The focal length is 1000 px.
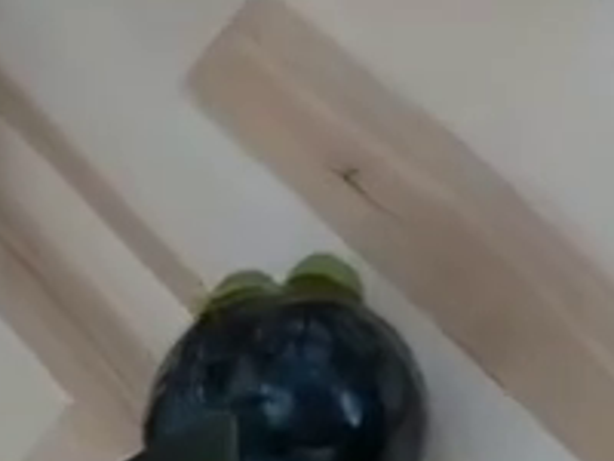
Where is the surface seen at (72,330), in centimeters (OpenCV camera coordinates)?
(-6.9, 3.0, 29.7)

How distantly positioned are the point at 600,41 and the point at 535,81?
1.8cm

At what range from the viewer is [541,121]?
0.251 m

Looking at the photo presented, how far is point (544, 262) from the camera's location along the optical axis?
0.804 feet

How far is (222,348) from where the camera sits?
22.1cm

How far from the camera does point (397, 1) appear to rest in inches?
10.67

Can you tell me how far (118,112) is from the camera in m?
0.301

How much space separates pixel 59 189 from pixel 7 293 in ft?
0.118

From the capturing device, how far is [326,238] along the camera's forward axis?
26.9cm

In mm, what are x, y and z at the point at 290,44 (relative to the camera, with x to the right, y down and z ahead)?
(-4, -51, 282)

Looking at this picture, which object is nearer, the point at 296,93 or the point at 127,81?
the point at 296,93

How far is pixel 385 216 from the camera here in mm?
263

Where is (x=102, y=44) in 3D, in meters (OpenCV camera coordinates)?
(-0.061, -0.056, 0.307)

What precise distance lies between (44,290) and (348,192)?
100mm

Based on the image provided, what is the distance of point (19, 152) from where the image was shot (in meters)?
0.313

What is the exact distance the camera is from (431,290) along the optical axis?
0.256 metres

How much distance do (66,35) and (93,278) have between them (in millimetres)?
76

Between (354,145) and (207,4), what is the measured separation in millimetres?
64

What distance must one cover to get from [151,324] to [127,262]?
2.0cm

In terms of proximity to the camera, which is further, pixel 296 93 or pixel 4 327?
pixel 4 327
